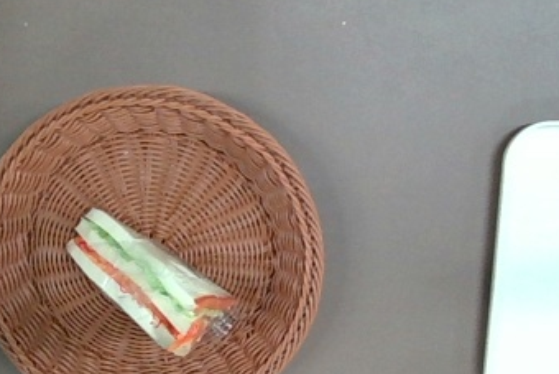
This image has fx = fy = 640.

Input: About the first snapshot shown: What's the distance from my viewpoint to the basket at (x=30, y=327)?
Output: Roughly 571 mm.
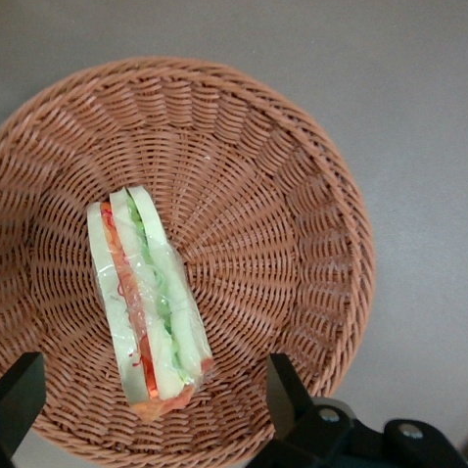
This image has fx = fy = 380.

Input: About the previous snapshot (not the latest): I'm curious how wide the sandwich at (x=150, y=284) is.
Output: Roughly 60 mm.
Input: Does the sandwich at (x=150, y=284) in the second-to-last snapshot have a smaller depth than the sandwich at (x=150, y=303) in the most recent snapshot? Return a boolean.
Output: False
